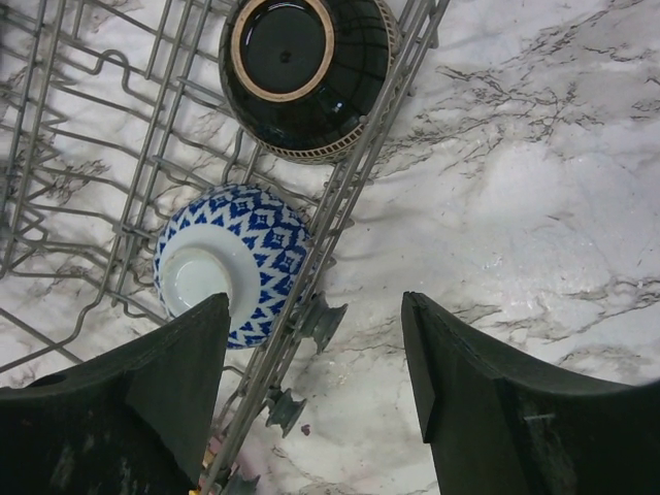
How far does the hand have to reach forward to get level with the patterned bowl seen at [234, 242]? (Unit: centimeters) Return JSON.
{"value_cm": 7.3}
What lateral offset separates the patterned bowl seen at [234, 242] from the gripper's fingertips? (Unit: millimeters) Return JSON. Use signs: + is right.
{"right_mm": -51}
